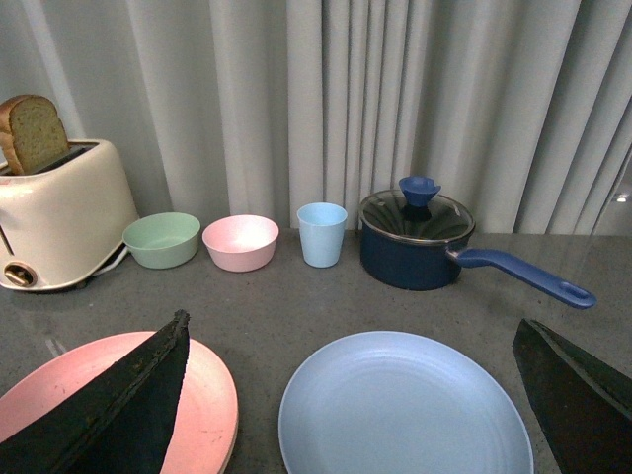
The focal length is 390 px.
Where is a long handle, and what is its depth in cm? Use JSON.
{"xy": [563, 290], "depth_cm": 42.4}
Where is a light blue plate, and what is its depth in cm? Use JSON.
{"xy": [385, 402], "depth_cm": 39.9}
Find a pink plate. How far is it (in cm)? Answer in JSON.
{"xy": [204, 432], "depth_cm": 35.7}
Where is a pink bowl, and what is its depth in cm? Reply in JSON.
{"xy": [240, 242], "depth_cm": 66.3}
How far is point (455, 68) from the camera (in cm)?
60.1
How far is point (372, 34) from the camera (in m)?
0.55
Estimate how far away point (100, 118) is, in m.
0.65
